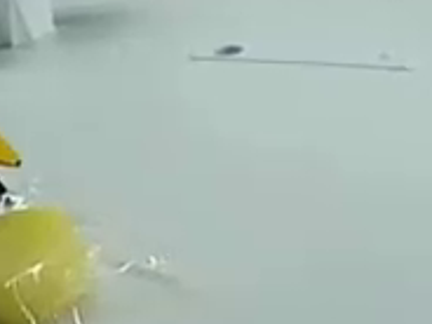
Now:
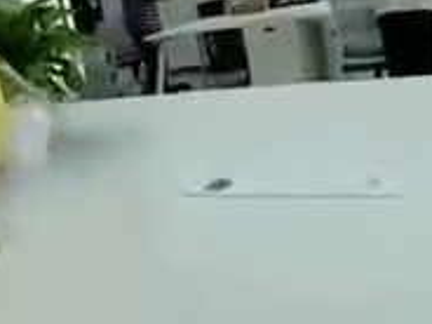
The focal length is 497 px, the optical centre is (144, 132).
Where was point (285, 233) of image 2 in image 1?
[299, 93]
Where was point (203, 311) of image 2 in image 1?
[217, 155]
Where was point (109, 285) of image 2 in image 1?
[119, 134]
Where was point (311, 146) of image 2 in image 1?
[323, 26]
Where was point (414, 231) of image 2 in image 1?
[430, 100]
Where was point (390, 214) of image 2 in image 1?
[405, 85]
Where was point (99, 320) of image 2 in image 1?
[110, 164]
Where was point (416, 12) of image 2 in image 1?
out of view
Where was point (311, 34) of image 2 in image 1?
out of view
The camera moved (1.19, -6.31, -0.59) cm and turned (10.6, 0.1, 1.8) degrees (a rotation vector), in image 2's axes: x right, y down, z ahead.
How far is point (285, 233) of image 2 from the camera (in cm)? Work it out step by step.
Same point in image 1: (299, 93)
Lens distortion: too large to triangulate
Estimated depth ≈ 52.6 cm
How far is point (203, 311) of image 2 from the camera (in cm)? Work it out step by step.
Same point in image 1: (217, 155)
Lens distortion: too large to triangulate
Estimated depth ≈ 41.3 cm
